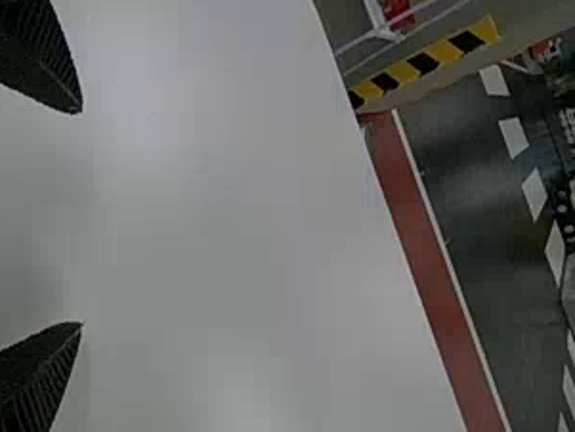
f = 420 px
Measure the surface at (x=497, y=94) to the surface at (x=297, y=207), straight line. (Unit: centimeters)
720.1 centimeters
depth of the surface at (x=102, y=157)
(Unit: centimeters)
22.8 centimeters
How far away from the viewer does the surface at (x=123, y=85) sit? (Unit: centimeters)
25.3 centimeters
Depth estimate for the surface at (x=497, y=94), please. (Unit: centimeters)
657.5 centimeters
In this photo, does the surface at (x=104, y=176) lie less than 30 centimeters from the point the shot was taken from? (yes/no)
yes
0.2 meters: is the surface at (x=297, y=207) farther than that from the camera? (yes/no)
yes
